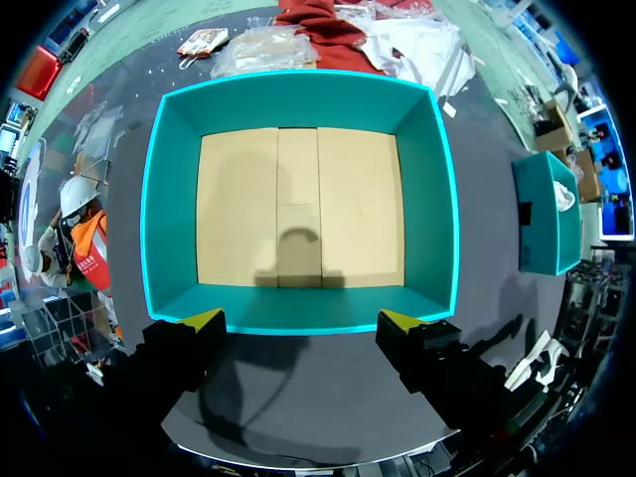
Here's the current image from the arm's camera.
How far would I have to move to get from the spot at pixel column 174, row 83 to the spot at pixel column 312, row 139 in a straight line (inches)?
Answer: Around 15.1 inches.
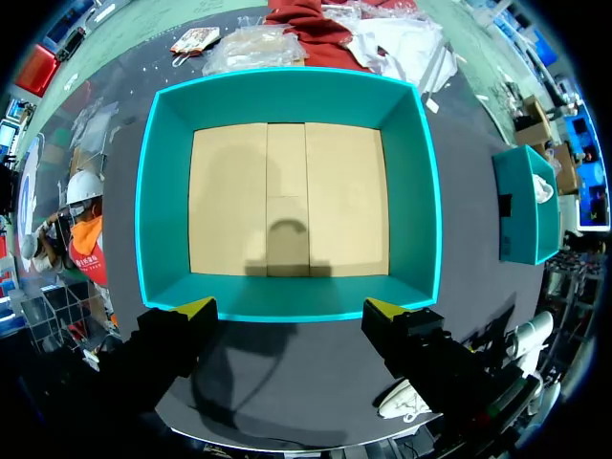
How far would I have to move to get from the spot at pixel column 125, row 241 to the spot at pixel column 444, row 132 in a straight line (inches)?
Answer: Around 29.8 inches.
